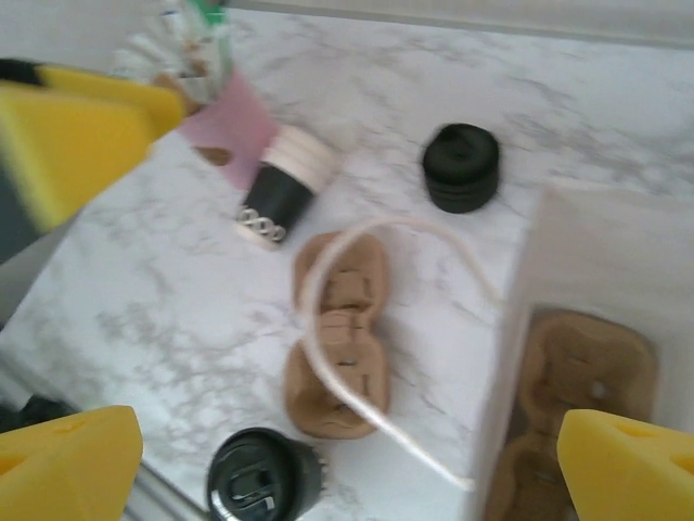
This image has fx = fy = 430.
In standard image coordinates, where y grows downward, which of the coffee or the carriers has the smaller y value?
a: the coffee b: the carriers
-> b
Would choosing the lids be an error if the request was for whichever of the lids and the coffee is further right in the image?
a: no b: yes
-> a
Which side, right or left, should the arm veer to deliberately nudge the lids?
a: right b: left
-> a
